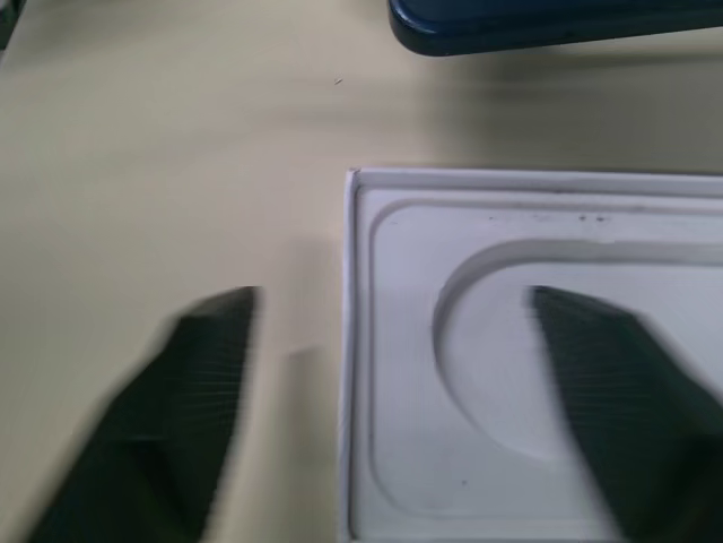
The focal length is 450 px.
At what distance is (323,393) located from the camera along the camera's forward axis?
109mm

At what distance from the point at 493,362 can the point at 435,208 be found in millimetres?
45

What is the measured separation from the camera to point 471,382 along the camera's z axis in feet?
0.361

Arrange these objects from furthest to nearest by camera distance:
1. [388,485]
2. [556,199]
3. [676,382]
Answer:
[556,199] > [388,485] > [676,382]

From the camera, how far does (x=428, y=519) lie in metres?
0.092

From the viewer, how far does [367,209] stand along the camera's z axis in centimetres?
12.4

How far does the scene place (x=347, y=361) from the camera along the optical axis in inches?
4.26

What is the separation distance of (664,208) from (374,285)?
0.091 m

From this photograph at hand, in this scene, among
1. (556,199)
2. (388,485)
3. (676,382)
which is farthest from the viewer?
(556,199)

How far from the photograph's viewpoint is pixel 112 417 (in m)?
0.063

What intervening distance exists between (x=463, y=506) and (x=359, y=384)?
0.034 metres

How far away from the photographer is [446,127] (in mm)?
161

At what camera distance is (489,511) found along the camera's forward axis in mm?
93

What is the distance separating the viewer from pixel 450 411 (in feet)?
0.337

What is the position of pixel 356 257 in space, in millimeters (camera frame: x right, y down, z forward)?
(0, -4, 119)

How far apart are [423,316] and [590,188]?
0.069 m

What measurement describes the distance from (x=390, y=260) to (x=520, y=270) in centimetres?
3.6

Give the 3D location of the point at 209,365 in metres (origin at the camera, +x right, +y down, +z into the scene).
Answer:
(-0.024, 0.015, 0.073)

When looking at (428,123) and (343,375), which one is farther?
(428,123)

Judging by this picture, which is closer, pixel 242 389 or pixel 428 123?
pixel 242 389

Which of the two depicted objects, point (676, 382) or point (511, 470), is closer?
point (676, 382)

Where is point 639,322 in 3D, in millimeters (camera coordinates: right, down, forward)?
(47, 9, 73)
